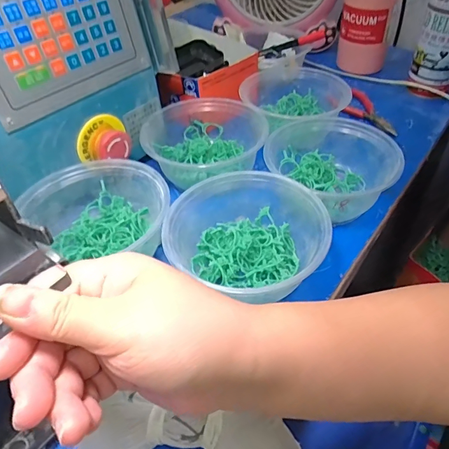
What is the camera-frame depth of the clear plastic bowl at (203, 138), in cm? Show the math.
Edges: (139, 136), (267, 136)
Physical size parallel to the image plane ~ 14.7 cm
Apparent size = 267 - 139 = 128 px
Focal length ~ 400 px
Distance = focal length * physical size / apparent size = 400 * 14.7 / 128 = 45.9 cm
